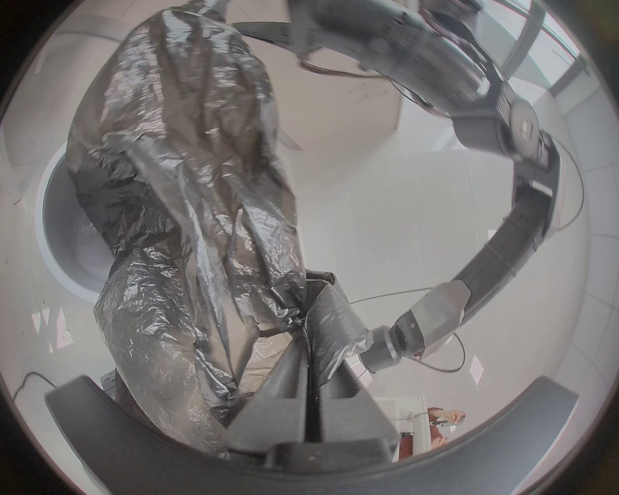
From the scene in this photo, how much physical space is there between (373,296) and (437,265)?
0.464 m

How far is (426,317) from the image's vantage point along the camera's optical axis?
0.238 m

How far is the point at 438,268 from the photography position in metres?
0.878

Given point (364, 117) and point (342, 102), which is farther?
point (364, 117)

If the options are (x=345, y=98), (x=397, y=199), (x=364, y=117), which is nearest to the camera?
(x=345, y=98)

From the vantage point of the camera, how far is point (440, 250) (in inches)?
34.04

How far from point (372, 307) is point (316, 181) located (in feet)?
3.110

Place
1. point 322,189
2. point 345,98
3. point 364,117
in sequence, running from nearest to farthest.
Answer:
1. point 345,98
2. point 364,117
3. point 322,189

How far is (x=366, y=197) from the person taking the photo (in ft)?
3.305

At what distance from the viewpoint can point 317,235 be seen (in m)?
1.154

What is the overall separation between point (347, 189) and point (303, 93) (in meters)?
0.620

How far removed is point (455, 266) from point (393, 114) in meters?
0.983

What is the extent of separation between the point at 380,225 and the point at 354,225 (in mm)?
166

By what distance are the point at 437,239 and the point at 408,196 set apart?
0.318m

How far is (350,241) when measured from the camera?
42.24 inches

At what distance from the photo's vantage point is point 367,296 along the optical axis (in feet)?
3.492

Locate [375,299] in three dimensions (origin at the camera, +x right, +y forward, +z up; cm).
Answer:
(43.4, 104.6, -34.5)

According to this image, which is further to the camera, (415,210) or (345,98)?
(415,210)

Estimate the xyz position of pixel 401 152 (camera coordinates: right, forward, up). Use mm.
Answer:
(577, 890, 602)

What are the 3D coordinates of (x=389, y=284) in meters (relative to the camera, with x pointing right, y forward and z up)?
(0.515, 1.003, -0.236)

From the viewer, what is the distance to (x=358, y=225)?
1.045 metres

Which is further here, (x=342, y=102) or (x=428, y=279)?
(x=428, y=279)

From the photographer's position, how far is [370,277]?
1.047 metres
